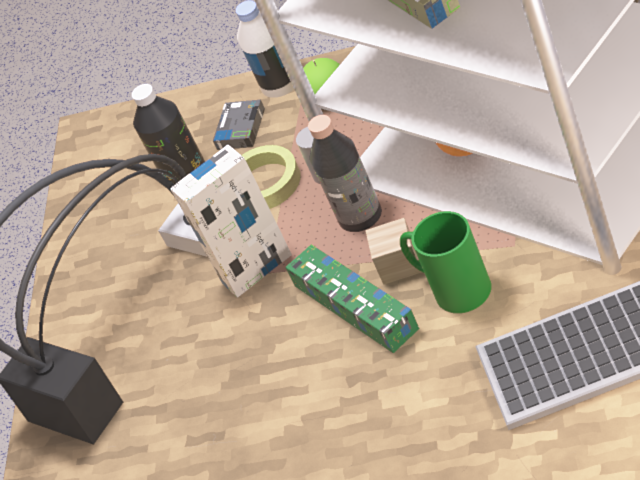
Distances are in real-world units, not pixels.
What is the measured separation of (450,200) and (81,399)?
544 millimetres

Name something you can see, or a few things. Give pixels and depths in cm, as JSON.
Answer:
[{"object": "bottle", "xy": [164, 131], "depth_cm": 246.2}]

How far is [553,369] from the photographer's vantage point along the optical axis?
2091 mm

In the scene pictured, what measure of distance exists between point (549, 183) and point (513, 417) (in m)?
0.375

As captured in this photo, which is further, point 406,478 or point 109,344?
point 109,344

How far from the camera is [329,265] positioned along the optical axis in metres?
2.284

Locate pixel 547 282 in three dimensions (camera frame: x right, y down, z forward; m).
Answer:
(0.281, 0.052, 2.205)

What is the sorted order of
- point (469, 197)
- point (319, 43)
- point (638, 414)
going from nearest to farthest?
point (638, 414), point (469, 197), point (319, 43)

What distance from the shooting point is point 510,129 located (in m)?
2.180

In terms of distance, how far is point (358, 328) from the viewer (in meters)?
2.246

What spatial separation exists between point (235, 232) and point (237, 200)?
0.047m

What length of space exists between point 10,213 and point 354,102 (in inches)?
18.24

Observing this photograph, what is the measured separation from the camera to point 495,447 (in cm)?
206.4

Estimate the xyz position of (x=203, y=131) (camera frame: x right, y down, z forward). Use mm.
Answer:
(-170, -158, 2603)

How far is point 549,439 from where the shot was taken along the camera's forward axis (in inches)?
80.60

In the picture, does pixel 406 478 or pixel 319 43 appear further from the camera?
pixel 319 43

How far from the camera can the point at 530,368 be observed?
2102mm

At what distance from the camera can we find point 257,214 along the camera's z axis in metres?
2.304
